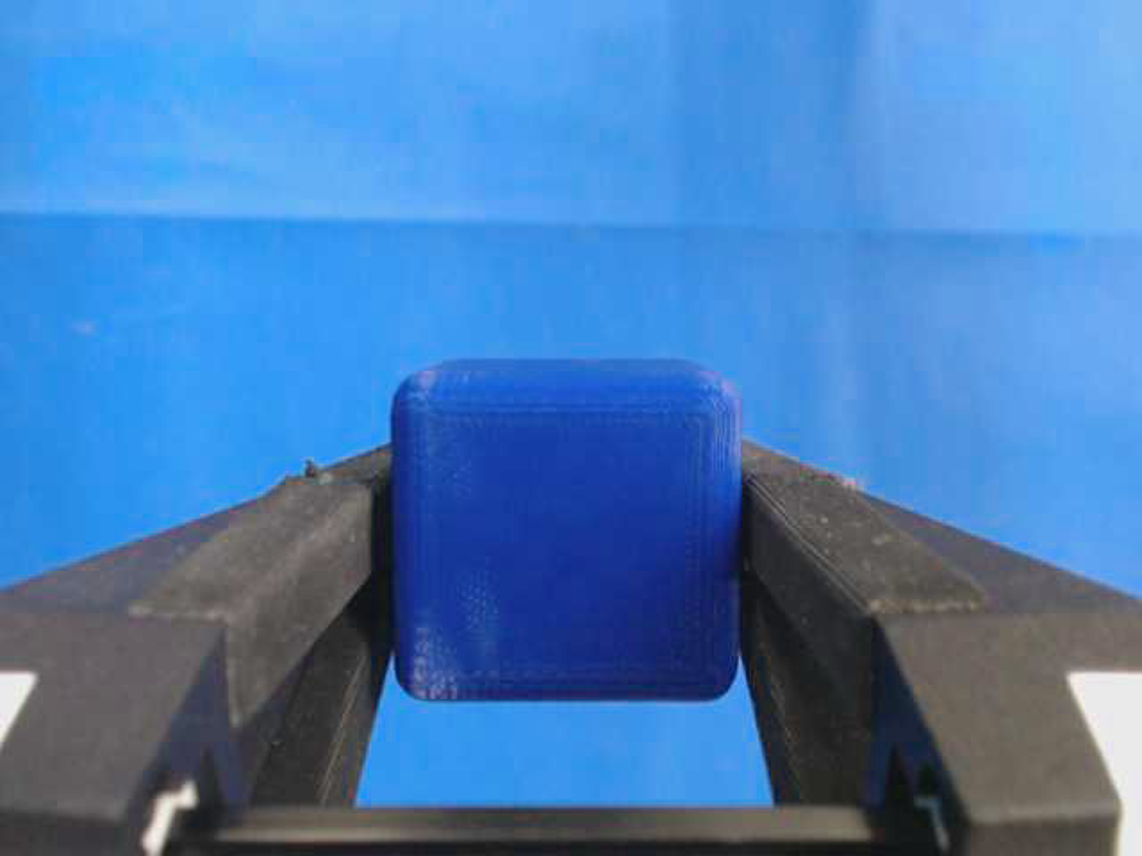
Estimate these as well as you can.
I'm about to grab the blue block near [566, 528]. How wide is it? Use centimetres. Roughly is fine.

4 cm

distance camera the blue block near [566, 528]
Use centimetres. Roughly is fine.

14 cm

